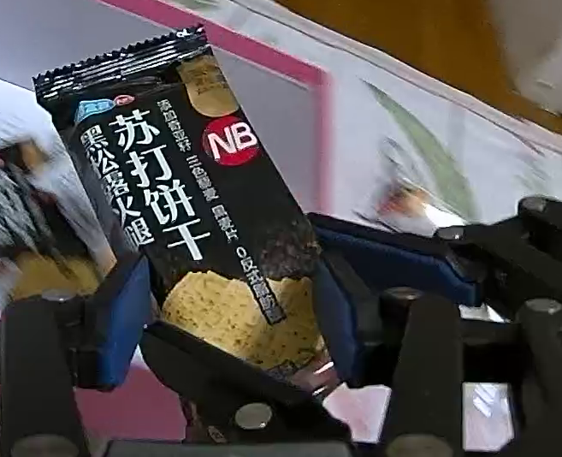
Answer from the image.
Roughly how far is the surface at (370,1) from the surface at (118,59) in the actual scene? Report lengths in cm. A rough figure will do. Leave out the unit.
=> 141
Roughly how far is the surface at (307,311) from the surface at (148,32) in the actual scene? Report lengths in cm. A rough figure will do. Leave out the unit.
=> 24
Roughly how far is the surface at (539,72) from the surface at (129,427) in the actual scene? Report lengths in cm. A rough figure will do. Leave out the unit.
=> 148
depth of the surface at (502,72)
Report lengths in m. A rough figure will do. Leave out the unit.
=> 1.57
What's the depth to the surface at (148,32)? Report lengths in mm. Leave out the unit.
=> 347
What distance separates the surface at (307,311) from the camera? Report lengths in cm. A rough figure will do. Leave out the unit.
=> 17
